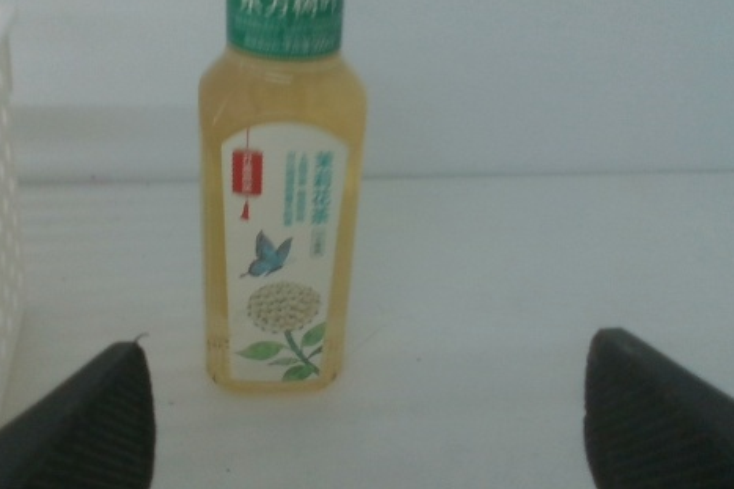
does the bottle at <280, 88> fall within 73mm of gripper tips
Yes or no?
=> no
